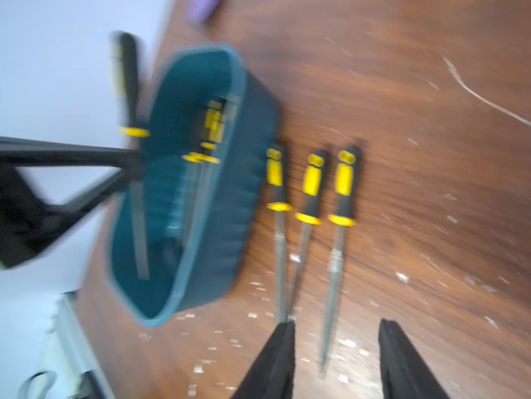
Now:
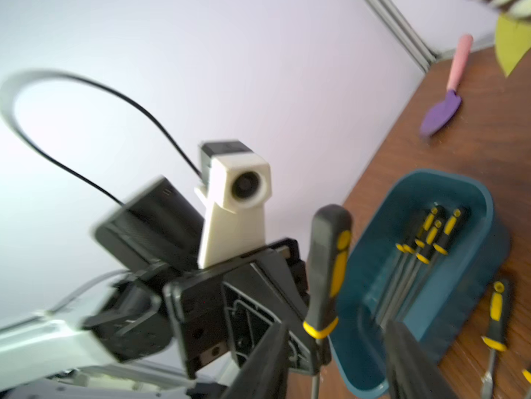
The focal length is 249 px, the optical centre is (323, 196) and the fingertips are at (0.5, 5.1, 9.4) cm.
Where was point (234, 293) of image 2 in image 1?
out of view
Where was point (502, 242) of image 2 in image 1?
[268, 110]
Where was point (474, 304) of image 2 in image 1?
[262, 181]
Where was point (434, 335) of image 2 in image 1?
[225, 222]
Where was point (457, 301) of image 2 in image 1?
[239, 181]
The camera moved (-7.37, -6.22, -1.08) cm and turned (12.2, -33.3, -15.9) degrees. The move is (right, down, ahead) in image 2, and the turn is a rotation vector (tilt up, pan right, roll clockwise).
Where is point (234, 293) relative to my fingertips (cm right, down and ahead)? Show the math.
In image 1: out of view, so can't triangulate
Depth ≈ 16.6 cm
Right of the camera ≈ -5.9 cm
Down from the camera ≈ 6.1 cm
Offset = (right, down, depth) − fingertips = (-5.9, 6.1, 16.6) − (0.5, 5.1, 9.4) = (-6.4, 1.0, 7.2) cm
Between the fingers? no
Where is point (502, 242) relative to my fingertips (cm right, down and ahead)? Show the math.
In image 1: (268, 110)
Lens distortion: small, but non-square pixels can throw off triangulation
Depth ≈ 24.3 cm
Right of the camera ≈ 17.5 cm
Down from the camera ≈ 4.3 cm
Offset = (right, down, depth) − fingertips = (17.5, 4.3, 24.3) − (0.5, 5.1, 9.4) = (17.0, -0.8, 14.9) cm
Between the fingers? no
